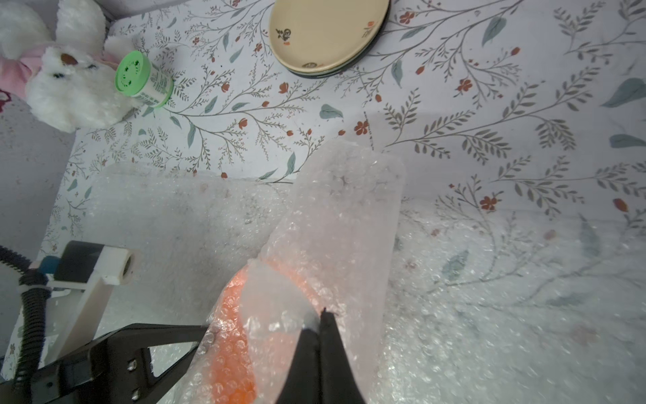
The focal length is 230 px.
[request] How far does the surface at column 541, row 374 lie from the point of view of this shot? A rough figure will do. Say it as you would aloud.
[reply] seven inches
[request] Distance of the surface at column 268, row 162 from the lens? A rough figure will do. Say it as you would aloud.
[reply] twelve inches
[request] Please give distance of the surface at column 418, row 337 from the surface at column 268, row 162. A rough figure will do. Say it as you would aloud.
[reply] ten inches
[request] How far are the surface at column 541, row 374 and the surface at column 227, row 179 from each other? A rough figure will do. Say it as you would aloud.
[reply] fourteen inches
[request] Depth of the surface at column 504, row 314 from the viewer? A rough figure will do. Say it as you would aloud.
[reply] seven inches
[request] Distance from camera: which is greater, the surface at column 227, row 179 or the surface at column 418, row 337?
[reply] the surface at column 227, row 179
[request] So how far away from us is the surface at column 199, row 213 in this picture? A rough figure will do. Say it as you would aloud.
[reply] thirteen inches
